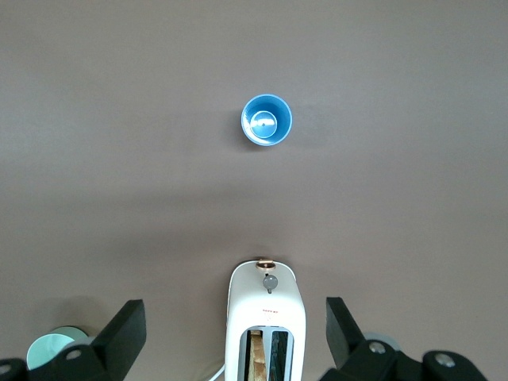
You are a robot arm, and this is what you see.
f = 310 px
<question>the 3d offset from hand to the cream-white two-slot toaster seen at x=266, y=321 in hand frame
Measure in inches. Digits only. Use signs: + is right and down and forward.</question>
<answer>(1.2, 7.3, 12.1)</answer>
